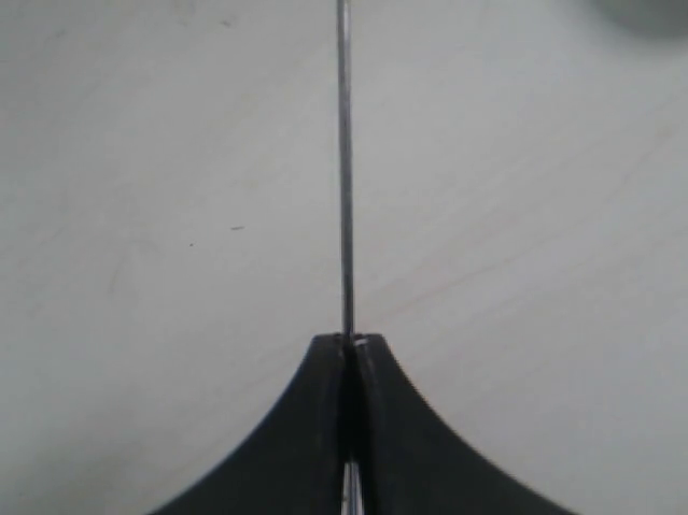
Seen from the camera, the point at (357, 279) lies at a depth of 17.8 cm.
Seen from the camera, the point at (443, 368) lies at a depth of 18.2 cm.
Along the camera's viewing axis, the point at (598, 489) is 18.7 cm out.
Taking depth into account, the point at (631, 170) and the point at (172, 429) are 17.8 cm apart.
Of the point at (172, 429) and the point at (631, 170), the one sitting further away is the point at (172, 429).
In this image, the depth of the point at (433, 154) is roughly 16.6 cm.
